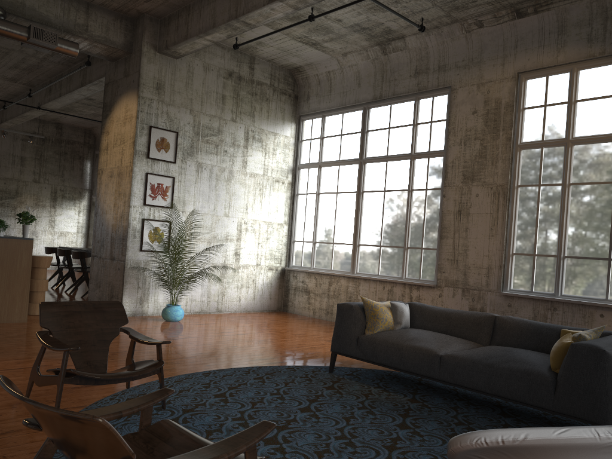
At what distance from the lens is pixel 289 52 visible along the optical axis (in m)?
10.5

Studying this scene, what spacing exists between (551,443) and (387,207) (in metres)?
8.61

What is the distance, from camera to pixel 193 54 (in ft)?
32.5

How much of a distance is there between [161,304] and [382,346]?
5.39 metres

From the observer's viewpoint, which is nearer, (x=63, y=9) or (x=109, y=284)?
(x=63, y=9)

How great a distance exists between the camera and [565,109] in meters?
7.65

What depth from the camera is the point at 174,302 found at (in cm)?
910

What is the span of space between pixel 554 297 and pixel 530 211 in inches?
52.0

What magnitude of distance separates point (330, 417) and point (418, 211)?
222 inches

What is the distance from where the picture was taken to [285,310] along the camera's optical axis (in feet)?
38.2

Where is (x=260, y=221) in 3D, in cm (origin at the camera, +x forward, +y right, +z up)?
(1118, -95, 53)

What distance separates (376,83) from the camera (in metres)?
10.1

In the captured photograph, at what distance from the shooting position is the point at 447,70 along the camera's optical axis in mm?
9019

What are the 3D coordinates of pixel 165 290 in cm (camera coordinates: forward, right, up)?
(910, -242, -76)

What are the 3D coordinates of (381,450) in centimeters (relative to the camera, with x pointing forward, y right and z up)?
(377, 54, -145)

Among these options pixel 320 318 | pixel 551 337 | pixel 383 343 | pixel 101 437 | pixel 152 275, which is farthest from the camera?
pixel 320 318

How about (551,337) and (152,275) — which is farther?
(152,275)

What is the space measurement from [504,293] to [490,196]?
5.03 ft

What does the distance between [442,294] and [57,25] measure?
7.67 metres

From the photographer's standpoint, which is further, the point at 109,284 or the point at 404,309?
the point at 109,284

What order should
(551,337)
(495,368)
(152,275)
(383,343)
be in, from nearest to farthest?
(495,368)
(551,337)
(383,343)
(152,275)

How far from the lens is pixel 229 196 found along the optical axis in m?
10.6

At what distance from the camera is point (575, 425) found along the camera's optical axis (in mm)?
4748
